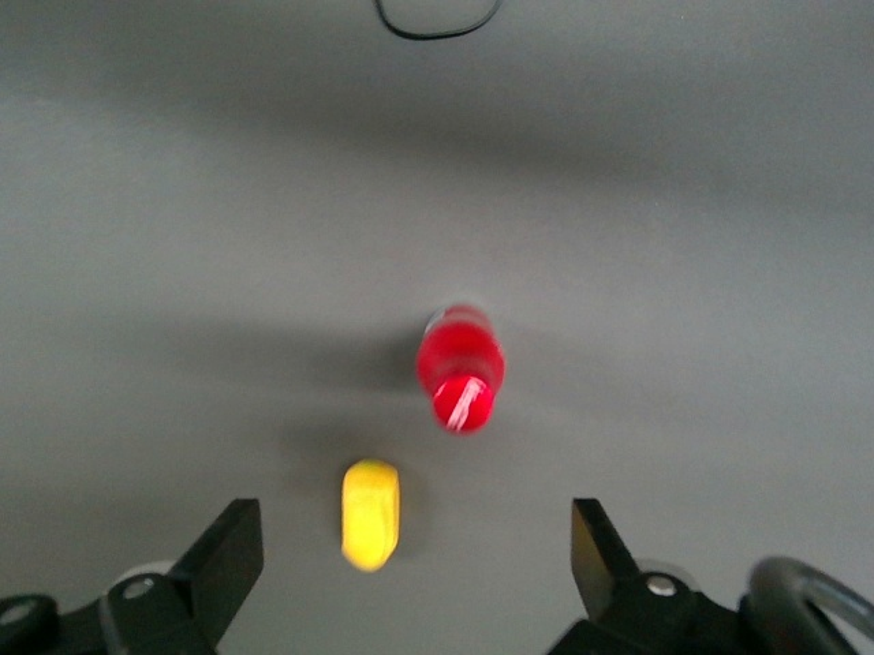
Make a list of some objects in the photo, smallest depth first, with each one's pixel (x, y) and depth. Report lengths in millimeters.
- red bottle: [460, 362]; 252 mm
- yellow block: [370, 509]; 385 mm

